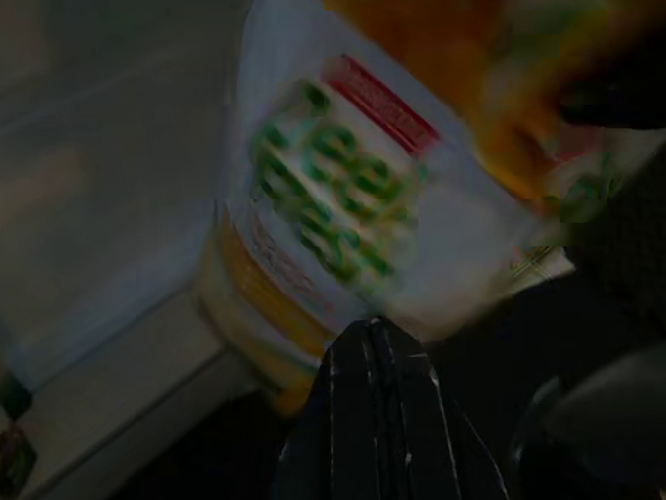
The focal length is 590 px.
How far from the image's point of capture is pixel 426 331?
0.123 metres

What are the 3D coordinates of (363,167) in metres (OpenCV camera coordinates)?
(0.005, -0.015, 0.109)

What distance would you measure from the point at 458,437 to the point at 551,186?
4.8 centimetres

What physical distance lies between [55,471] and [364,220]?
0.315 meters

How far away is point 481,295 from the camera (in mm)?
115

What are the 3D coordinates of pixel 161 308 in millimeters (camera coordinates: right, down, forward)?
(-119, 41, 405)

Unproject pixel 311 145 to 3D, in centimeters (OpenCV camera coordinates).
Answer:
(-0.4, -2.0, 11.2)

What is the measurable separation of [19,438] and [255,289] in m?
0.256

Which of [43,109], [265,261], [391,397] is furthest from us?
[43,109]

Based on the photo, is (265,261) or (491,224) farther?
(265,261)

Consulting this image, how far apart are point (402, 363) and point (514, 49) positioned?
4.7cm

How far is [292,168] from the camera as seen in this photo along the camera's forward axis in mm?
116

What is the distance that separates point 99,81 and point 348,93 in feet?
0.711

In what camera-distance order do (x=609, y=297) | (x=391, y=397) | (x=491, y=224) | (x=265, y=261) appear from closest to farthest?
(x=391, y=397), (x=491, y=224), (x=265, y=261), (x=609, y=297)

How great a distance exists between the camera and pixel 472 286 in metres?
0.113

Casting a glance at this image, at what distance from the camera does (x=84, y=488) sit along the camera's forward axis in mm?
351

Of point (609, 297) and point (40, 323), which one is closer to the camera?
point (40, 323)

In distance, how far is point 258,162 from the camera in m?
0.121

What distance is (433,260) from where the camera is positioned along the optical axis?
0.366 ft

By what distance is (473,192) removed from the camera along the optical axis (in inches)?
3.94

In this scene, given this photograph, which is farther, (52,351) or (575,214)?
(52,351)

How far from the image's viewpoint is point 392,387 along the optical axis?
0.269 feet
